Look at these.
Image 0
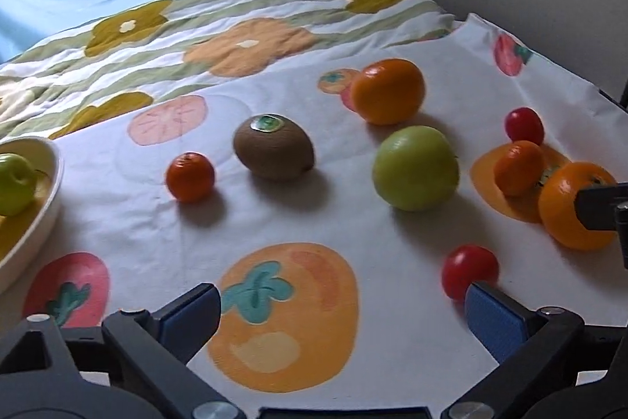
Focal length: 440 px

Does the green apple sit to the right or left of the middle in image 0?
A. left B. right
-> B
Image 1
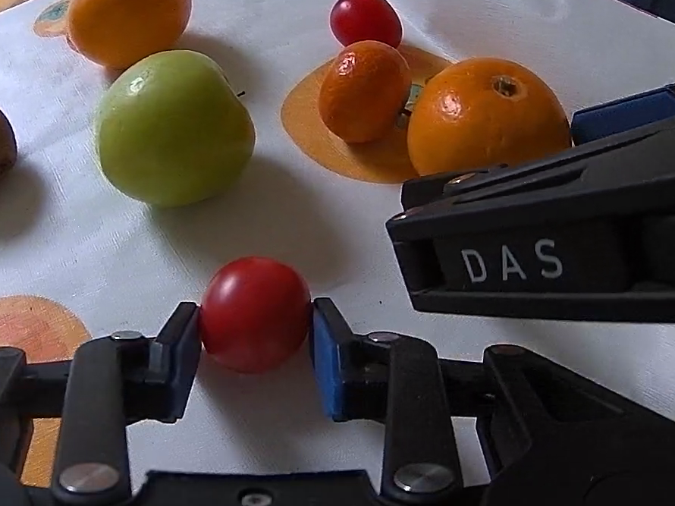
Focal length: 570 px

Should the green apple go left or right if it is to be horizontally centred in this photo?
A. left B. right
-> B
